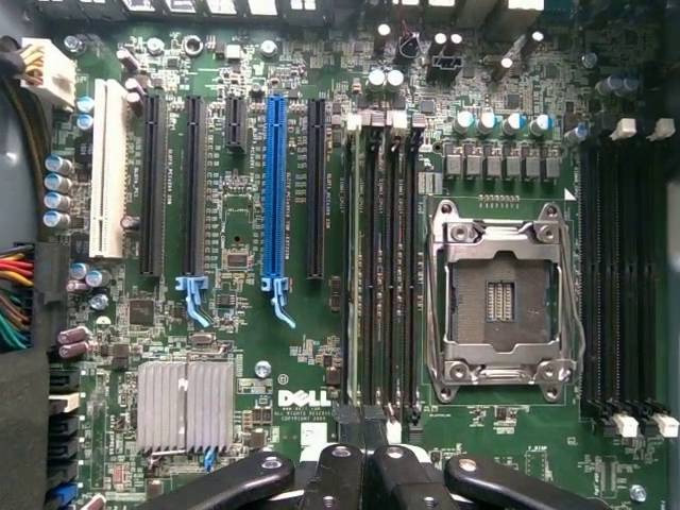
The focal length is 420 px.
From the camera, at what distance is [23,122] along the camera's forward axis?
201mm

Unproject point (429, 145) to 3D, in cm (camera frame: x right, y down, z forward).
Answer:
(4.8, -6.1, 22.0)

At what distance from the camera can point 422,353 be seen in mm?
215

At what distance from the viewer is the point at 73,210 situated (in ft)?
0.693

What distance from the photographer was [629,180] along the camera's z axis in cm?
22.0

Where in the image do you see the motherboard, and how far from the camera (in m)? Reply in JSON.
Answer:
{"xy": [319, 373], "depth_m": 0.214}

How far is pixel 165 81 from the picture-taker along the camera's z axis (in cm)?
21.6

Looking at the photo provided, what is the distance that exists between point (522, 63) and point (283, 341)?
19.5cm

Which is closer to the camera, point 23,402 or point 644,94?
point 23,402

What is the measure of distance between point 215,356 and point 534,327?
0.542 ft

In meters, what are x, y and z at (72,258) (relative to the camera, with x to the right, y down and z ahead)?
(-0.133, -0.001, 0.206)

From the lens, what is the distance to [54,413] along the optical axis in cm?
19.5

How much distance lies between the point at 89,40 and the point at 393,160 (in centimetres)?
17.0

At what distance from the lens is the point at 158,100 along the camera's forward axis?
206 millimetres

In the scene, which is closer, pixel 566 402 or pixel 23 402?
pixel 23 402

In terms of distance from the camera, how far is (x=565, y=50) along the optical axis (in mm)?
224

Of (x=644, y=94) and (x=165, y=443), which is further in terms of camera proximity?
(x=644, y=94)
